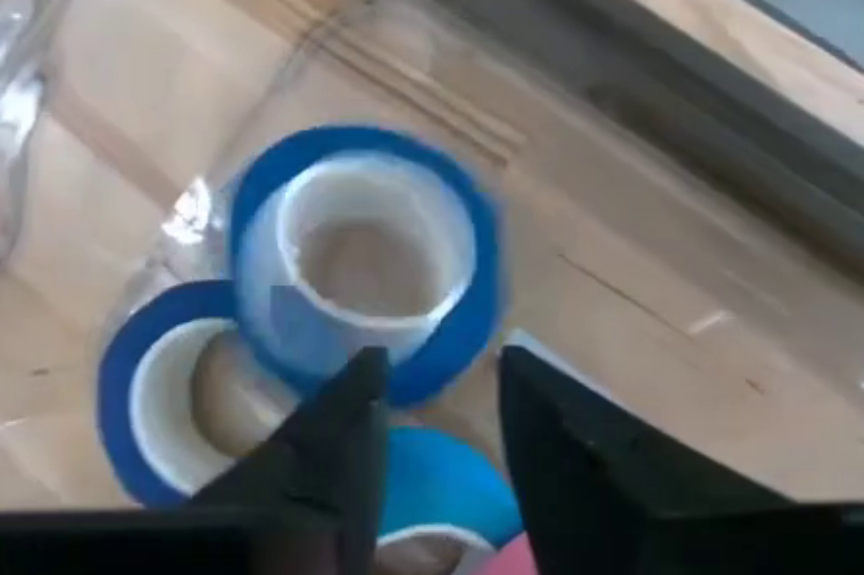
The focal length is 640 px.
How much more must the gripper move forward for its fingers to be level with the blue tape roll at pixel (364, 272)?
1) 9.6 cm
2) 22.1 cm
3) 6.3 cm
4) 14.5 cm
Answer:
3
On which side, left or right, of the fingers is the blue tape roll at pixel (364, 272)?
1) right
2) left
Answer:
2
